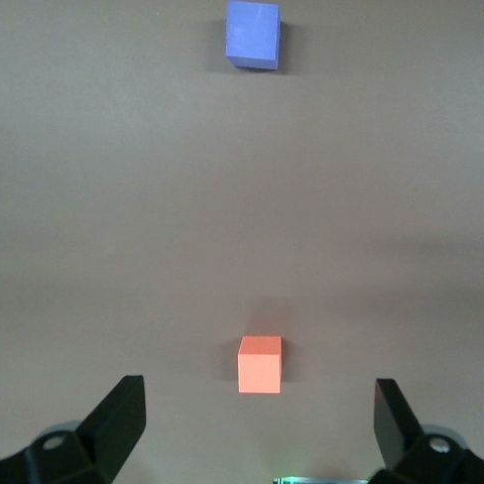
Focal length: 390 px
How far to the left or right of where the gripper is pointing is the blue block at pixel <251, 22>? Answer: Left: 0.030 m.
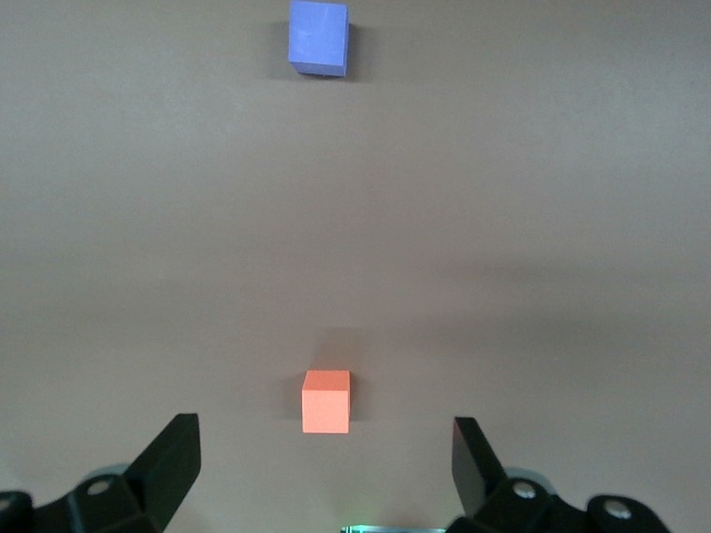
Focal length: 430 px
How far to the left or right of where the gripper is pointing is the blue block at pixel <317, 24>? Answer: Left: 0.030 m.
